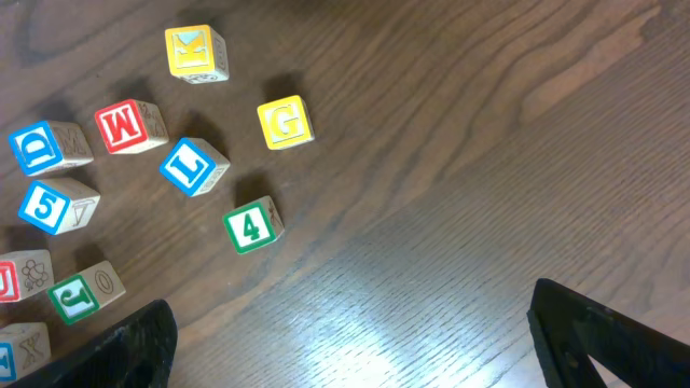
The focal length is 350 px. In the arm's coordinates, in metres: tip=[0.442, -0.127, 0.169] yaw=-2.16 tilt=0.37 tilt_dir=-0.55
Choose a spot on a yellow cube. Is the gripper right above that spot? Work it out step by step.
Yellow cube: pixel (284, 116)
Where the gripper would land: (346, 223)
Error right in the picture ≈ -0.042 m
Error up in the picture ≈ 0.077 m
Picture right, in the arm's axes = (cos(yaw), sin(yaw)) = (cos(-2.16), sin(-2.16)) = (-0.556, -0.831)
Picture up, in the arm's axes = (-sin(yaw), cos(yaw)) = (0.831, -0.556)
Move = error right × picture right + error up × picture up = -0.042 × (-0.556, -0.831) + 0.077 × (0.831, -0.556) = (0.087, -0.008) m
Target = tip + move = (0.442, -0.127) + (0.087, -0.008) = (0.529, -0.135) m
Length of the move = √(0.087² + (-0.008)²) = 0.087 m
Lined up (within 0.02 m)? 0.087 ≥ 0.02, so no
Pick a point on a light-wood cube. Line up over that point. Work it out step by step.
Light-wood cube: pixel (27, 278)
Where the gripper would land: (346, 223)
Error right in the picture ≈ -0.236 m
Error up in the picture ≈ -0.040 m
Picture right, in the arm's axes = (cos(yaw), sin(yaw)) = (cos(-2.16), sin(-2.16)) = (-0.556, -0.831)
Picture up, in the arm's axes = (-sin(yaw), cos(yaw)) = (0.831, -0.556)
Move = error right × picture right + error up × picture up = -0.236 × (-0.556, -0.831) + (-0.040) × (0.831, -0.556) = (0.098, 0.218) m
Target = tip + move = (0.442, -0.127) + (0.098, 0.218) = (0.540, 0.091) m
Length of the move = √(0.098² + 0.218²) = 0.239 m
Lined up before the move (within 0.02 m)? 0.239 ≥ 0.02, so no
